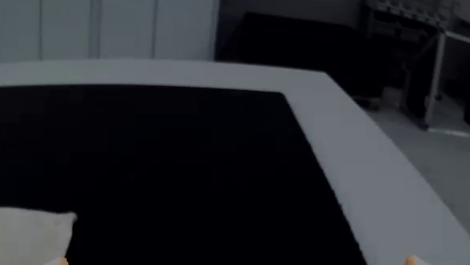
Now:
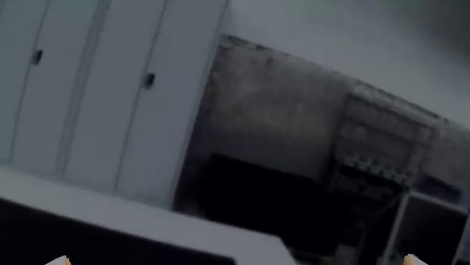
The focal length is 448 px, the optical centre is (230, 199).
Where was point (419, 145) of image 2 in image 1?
out of view
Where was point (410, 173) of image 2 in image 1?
[442, 16]
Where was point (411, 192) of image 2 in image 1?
[447, 34]
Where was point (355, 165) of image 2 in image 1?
[388, 10]
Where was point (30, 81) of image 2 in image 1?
out of view
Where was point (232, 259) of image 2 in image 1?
[282, 94]
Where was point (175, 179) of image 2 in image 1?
[212, 41]
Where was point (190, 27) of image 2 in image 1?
out of view
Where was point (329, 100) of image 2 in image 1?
out of view
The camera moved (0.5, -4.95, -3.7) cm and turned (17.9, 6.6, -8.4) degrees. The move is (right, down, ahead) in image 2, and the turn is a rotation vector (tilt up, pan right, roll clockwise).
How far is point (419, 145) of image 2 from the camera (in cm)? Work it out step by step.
In image 1: out of view, so can't triangulate
Depth ≈ 432.8 cm
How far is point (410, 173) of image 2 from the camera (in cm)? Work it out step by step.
In image 1: (442, 16)
Lens distortion: too large to triangulate
Depth ≈ 438.4 cm
